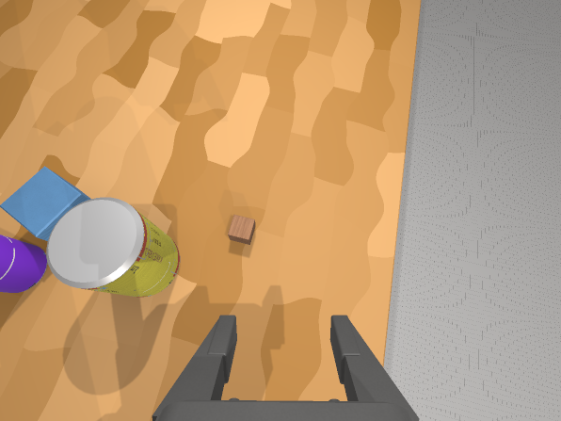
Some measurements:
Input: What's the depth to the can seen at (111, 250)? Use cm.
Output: 21.7 cm
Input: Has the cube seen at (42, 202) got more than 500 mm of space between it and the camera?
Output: no
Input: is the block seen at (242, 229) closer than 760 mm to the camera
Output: yes
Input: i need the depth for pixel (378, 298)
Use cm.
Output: 32.0 cm
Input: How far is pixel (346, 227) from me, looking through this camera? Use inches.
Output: 13.7 in
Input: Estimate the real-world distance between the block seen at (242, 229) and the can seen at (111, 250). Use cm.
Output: 13.2 cm
